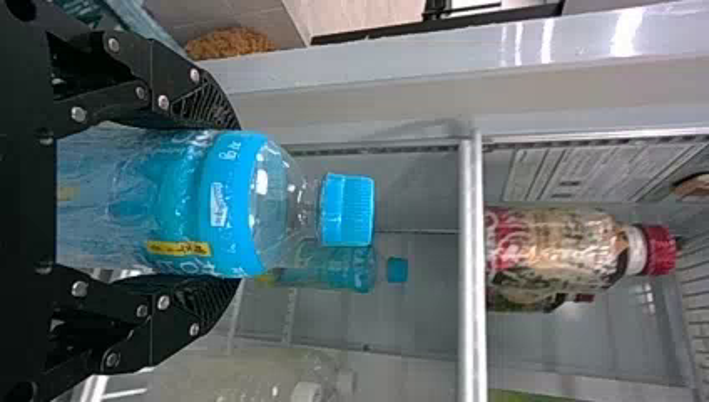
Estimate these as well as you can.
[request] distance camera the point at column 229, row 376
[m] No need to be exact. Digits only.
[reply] 0.31
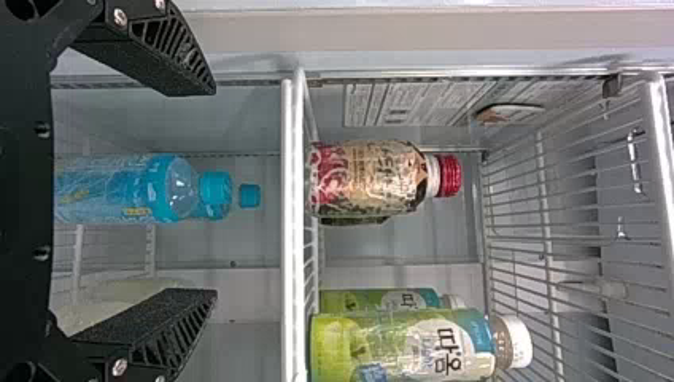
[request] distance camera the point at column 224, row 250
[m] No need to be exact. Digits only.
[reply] 0.60
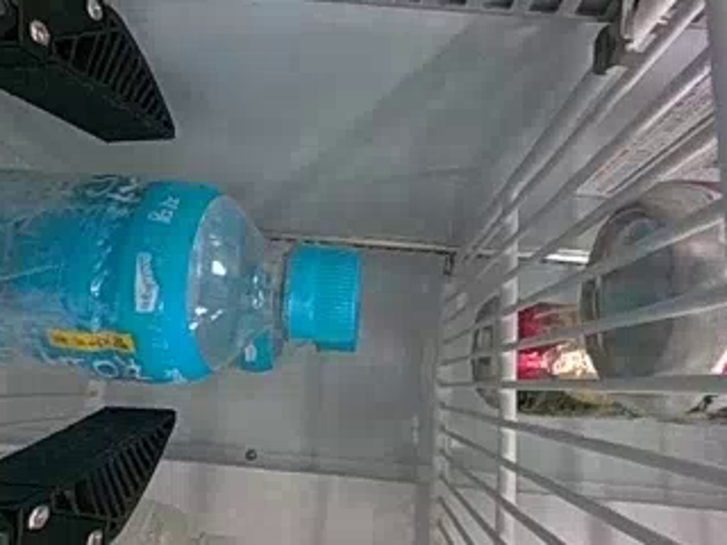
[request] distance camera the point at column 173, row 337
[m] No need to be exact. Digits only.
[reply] 0.13
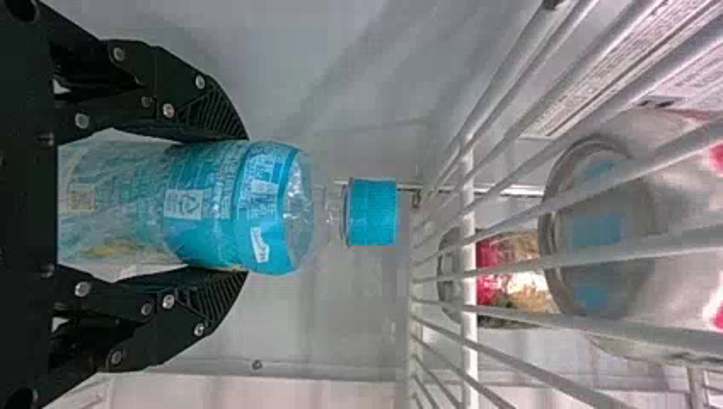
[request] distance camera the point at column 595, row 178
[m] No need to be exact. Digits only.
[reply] 0.09
